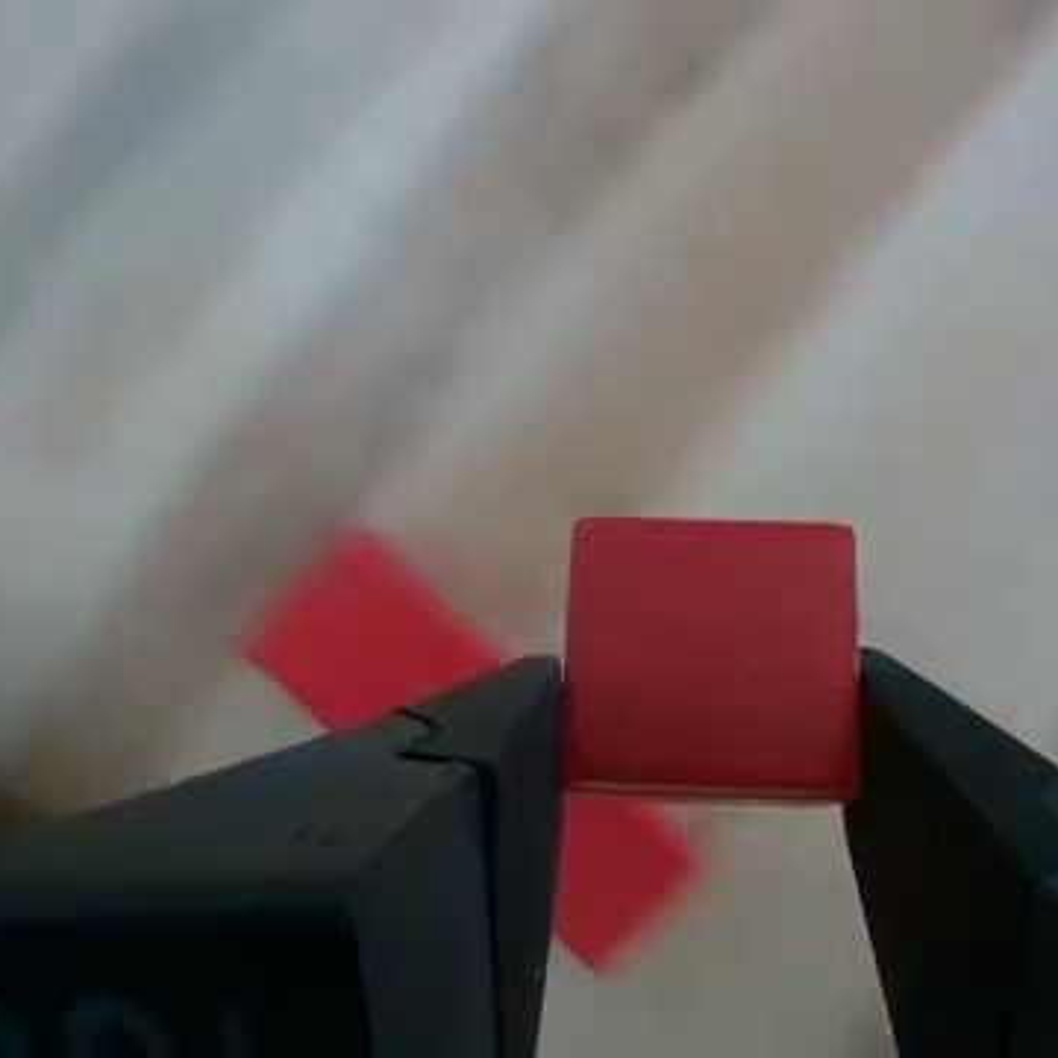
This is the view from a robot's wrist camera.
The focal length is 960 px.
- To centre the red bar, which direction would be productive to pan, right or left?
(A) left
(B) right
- A
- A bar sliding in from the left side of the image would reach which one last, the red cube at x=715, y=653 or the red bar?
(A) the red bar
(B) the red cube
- B
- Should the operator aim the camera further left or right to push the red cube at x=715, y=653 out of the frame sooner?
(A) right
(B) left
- B
